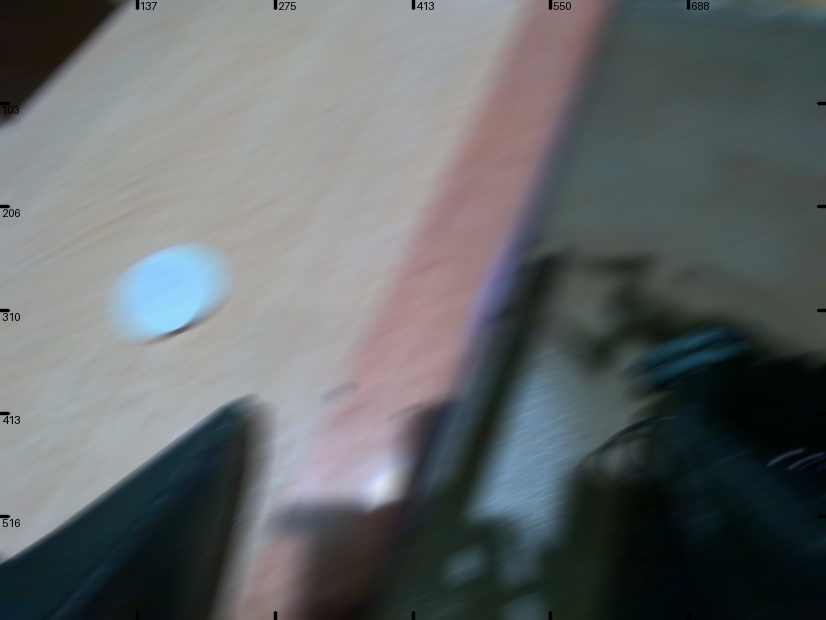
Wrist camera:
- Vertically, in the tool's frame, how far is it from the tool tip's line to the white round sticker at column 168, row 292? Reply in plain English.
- Go 1.2 centimetres up.
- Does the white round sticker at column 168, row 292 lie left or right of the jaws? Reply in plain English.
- Left, I think.
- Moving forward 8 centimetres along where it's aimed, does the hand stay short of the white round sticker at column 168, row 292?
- no
